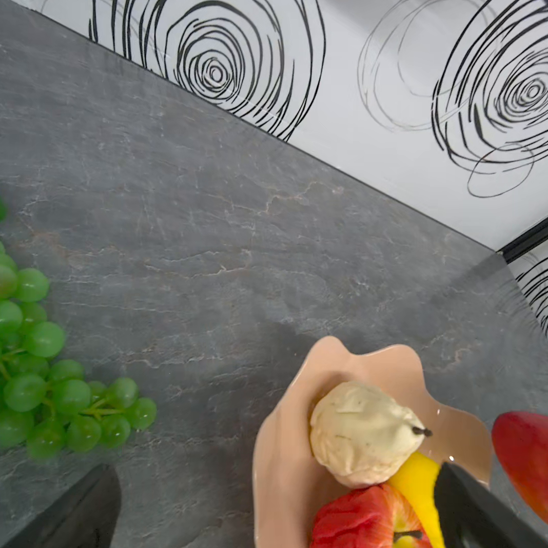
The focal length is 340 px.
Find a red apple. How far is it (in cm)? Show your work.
Location: (369, 545)
Edge pixels: (312, 534), (425, 534)
Size in pixels = 425 - 312 = 113 px
Real size ≈ 7.0 cm
Distance = focal length · real size / size in pixels = 340 · 7.0 / 113 = 21.1 cm
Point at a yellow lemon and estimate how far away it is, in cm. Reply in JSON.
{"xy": [413, 479], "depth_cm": 25.1}
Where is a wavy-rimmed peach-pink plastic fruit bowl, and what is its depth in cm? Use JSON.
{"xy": [294, 484], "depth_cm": 24.7}
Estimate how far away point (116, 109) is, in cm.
38.0
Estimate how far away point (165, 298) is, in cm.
29.3
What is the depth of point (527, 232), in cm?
80.1
